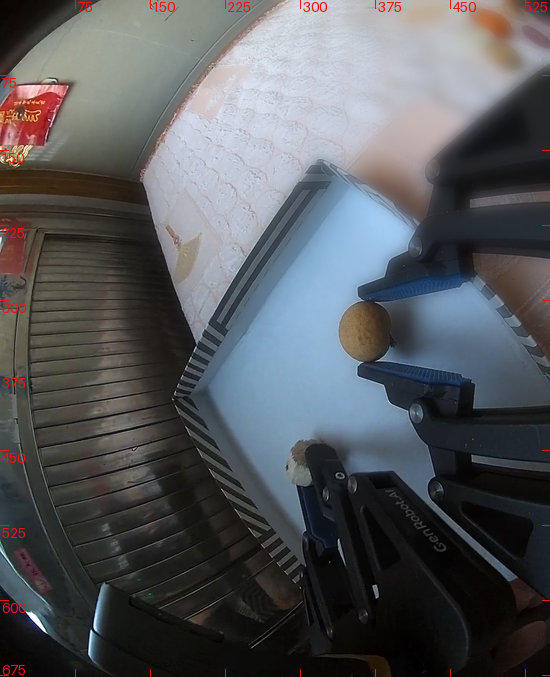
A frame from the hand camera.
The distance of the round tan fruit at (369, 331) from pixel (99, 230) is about 57 centimeters.
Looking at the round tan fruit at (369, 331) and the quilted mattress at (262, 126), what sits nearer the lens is the round tan fruit.
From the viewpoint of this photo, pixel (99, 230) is 39 centimeters away.
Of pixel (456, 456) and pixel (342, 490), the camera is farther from pixel (342, 490).
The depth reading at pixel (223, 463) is 20 centimeters.
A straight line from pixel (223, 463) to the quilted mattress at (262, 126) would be 31 centimeters long.
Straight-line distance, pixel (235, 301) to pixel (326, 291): 6 centimeters.
